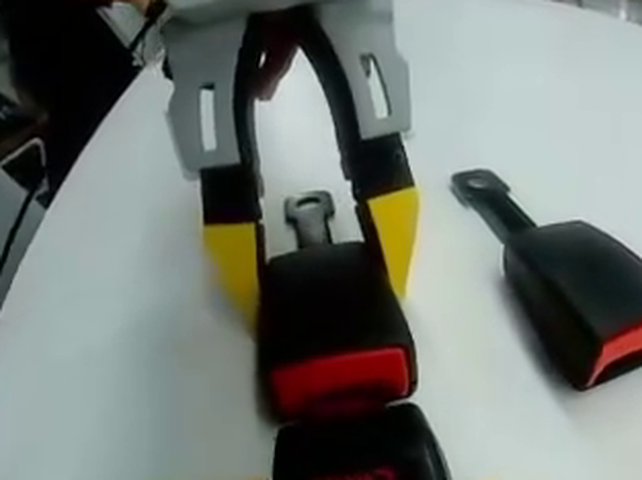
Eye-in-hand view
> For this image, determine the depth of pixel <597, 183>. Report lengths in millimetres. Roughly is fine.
237 mm
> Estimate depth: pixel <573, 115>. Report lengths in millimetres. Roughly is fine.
325 mm
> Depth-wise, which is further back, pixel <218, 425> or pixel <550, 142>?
pixel <550, 142>
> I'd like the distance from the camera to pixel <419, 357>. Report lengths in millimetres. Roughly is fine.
163 mm
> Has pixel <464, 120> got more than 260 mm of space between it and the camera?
yes
